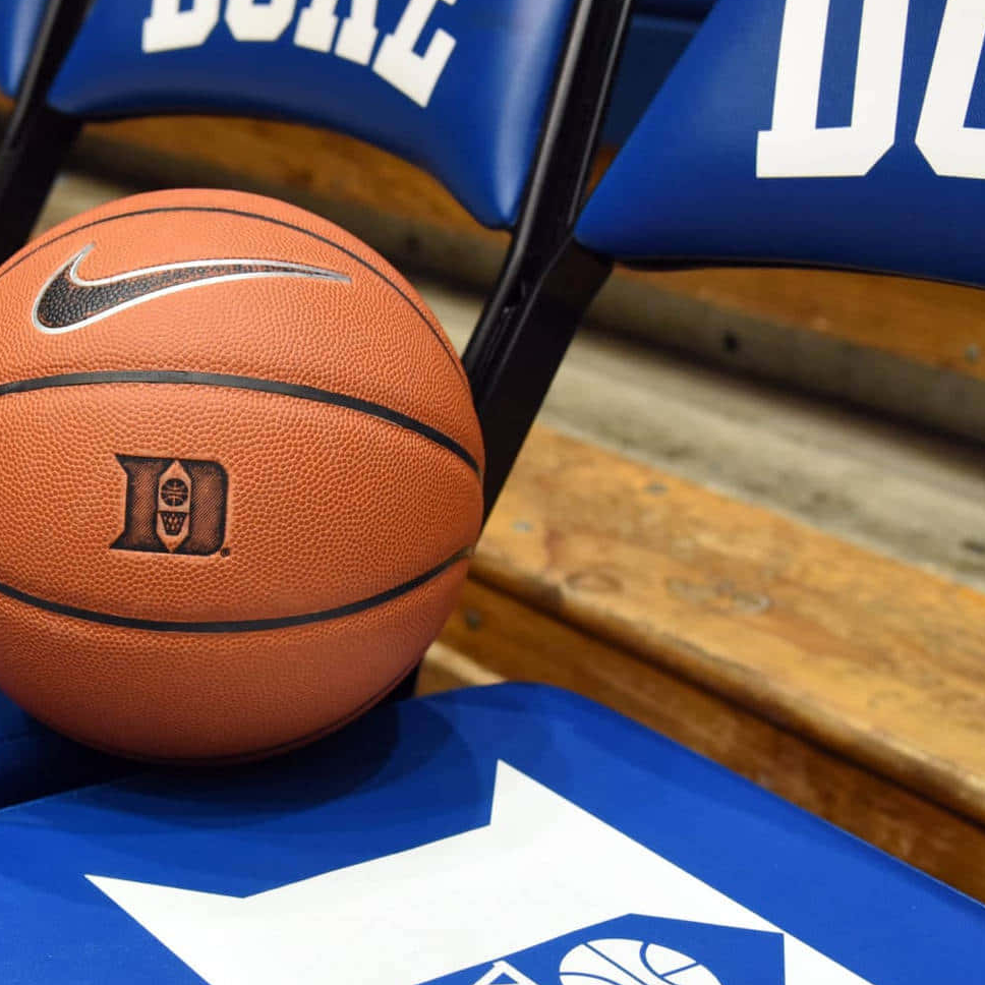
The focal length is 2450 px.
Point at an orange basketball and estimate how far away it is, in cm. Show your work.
Location: (195, 474)
Edges: (152, 756), (242, 193)
Size in pixels = √((242 - 152)² + (756 - 193)²) = 570 px
Physical size ≈ 24.3 cm
Distance from the camera = focal length × physical size / size in pixels = 2450 × 24.3 / 570 = 104.4 cm
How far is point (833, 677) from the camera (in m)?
1.333
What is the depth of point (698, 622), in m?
1.397
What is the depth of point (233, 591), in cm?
102.3
